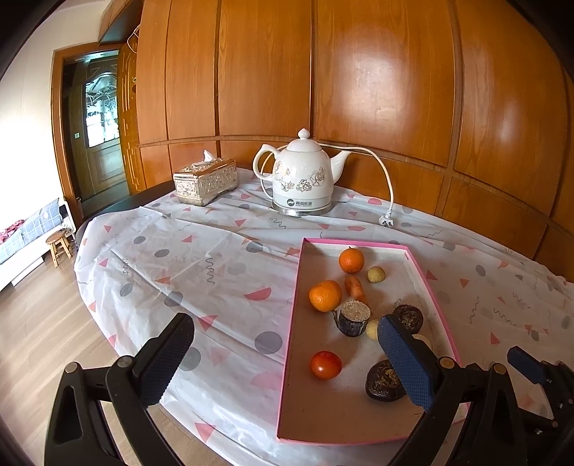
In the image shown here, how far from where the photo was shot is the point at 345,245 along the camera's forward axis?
0.361 meters

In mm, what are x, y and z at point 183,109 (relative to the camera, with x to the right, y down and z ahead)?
(-443, -609, 740)

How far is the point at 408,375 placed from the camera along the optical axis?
0.070 meters

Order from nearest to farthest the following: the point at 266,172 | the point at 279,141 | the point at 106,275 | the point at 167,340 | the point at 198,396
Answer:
1. the point at 167,340
2. the point at 198,396
3. the point at 106,275
4. the point at 279,141
5. the point at 266,172

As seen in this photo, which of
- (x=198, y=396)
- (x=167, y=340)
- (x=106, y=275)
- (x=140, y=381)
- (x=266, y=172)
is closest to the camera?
(x=140, y=381)

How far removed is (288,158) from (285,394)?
0.446m

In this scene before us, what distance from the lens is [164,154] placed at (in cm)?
94.3

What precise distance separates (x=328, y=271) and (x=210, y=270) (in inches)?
7.43

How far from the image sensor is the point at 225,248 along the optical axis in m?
0.391

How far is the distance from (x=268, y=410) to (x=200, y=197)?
53.3 cm

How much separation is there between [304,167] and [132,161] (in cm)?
232.4

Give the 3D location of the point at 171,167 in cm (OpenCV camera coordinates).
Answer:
(-57.9, -41.7, 95.9)

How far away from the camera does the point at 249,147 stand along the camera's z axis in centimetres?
69.1

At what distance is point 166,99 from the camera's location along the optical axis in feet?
2.484

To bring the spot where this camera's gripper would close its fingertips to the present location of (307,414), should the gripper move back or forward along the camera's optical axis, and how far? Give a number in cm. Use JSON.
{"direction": "forward", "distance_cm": 2.9}

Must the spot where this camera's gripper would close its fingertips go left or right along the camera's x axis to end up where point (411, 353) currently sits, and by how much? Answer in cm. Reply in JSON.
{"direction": "right", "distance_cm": 5.2}

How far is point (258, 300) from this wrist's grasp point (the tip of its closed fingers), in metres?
0.166

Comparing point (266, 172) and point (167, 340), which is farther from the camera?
point (266, 172)

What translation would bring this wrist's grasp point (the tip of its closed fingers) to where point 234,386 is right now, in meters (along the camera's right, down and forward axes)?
(-0.051, 0.102, 0.055)

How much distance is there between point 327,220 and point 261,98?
0.455 meters

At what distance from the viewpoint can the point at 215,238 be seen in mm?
414

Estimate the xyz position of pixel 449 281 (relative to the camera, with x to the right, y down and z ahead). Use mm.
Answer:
(299, 59, 316)

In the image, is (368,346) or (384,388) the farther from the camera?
(368,346)

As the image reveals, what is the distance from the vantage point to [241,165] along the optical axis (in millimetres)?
747

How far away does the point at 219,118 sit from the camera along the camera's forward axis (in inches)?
26.94

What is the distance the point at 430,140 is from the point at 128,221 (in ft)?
2.696

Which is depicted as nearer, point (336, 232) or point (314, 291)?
point (314, 291)
